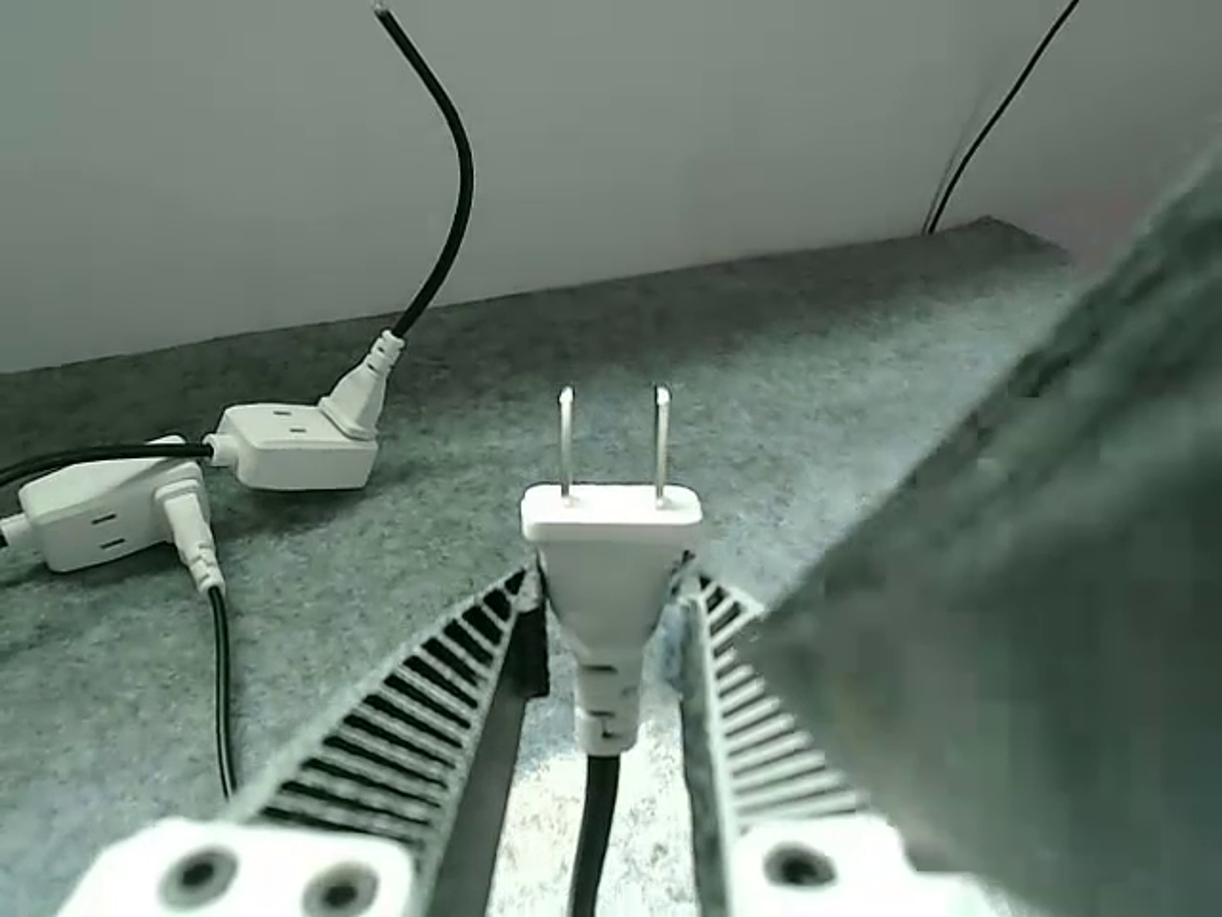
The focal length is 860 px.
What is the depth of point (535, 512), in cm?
11.9
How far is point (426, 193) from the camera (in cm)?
41.6
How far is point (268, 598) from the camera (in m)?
0.273
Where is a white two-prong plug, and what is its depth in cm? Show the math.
Location: (608, 543)
Opposite edges: (547, 583), (694, 544)
Apparent size = sqrt((694 - 547)^2 + (583 - 544)^2) = 152 px
True size ≈ 2.1 cm
Depth = focal length * true size / apparent size = 860 * 2.1 / 152 = 11.9 cm
